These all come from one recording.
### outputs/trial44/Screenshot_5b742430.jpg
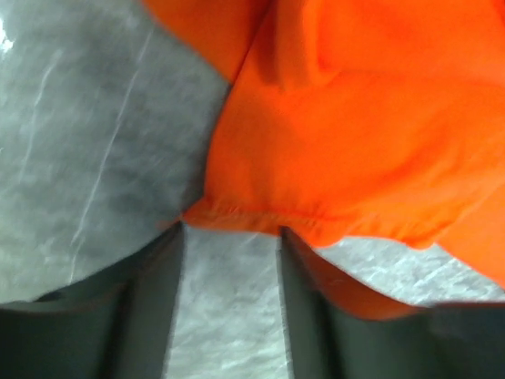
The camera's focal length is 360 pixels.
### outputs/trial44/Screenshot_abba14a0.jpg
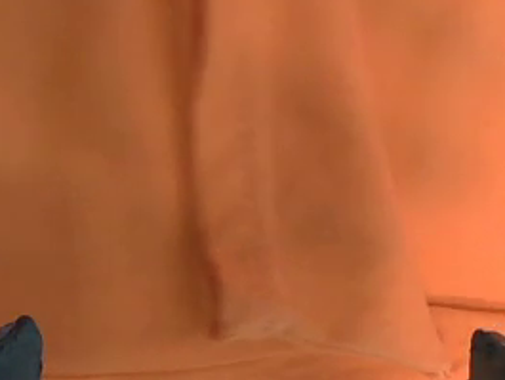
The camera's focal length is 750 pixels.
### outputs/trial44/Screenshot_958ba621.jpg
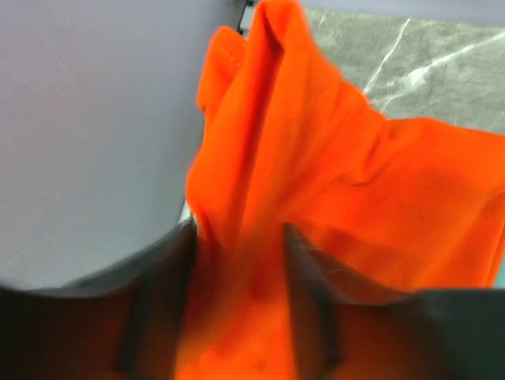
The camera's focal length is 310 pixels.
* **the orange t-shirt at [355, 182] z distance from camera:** 16.7 cm
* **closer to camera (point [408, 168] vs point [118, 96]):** Point [408, 168]
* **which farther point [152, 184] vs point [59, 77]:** Point [152, 184]
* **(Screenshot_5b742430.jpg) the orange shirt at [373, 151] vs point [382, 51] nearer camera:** Point [382, 51]
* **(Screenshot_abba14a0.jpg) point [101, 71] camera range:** 16.8 cm
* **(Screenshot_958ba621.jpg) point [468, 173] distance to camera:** 16.6 cm
